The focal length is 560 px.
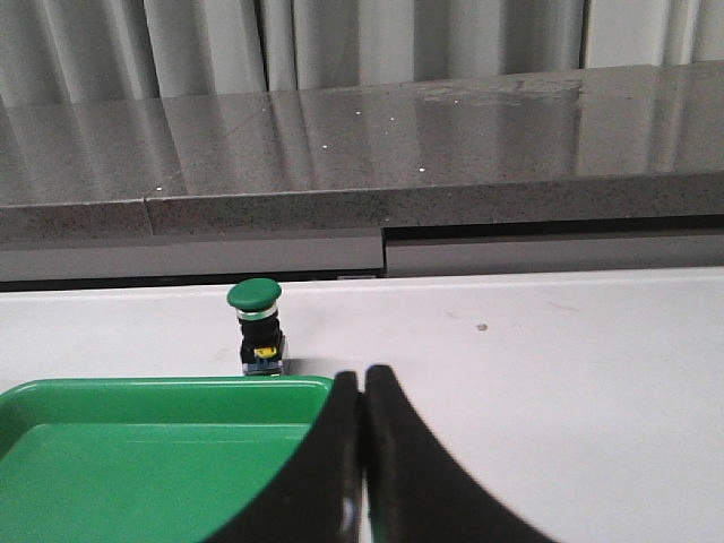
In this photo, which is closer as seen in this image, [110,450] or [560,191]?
[110,450]

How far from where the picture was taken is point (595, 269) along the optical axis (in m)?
0.543

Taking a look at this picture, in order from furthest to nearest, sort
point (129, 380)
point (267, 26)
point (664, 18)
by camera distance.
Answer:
point (267, 26) > point (664, 18) > point (129, 380)

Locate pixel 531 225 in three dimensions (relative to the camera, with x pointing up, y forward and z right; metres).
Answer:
(0.031, 0.532, 0.164)

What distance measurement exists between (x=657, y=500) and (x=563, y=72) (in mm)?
891

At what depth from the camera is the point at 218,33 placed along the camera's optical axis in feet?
3.604

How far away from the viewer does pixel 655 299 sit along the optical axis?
48.6 cm

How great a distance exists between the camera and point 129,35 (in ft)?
3.669

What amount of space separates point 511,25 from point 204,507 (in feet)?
3.359

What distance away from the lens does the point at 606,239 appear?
52.9cm

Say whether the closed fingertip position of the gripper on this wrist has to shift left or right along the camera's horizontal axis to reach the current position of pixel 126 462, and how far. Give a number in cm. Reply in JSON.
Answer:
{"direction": "left", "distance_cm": 15.2}

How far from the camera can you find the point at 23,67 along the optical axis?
115.2 centimetres

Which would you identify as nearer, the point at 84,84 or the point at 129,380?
the point at 129,380

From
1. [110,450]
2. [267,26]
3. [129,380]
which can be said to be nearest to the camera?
[110,450]

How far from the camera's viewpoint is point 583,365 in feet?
1.356

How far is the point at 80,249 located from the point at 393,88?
645mm

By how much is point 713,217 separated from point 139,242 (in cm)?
54.1

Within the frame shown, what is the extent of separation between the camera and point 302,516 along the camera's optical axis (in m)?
0.066

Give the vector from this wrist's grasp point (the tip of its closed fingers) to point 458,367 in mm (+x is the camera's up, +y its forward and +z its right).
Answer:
(-51, 307, 73)

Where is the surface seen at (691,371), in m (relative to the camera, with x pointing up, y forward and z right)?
(-0.080, 0.399, 0.236)

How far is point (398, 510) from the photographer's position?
0.218 ft

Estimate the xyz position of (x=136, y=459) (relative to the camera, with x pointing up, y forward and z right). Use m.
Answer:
(-0.130, 0.361, -0.143)

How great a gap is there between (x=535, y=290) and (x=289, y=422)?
26.4 cm

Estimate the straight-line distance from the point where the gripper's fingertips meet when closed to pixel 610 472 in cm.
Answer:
26.9

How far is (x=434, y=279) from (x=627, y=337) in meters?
0.178

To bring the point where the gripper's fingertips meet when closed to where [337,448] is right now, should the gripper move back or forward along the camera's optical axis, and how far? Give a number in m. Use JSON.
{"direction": "back", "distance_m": 0.034}

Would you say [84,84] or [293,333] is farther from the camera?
[84,84]
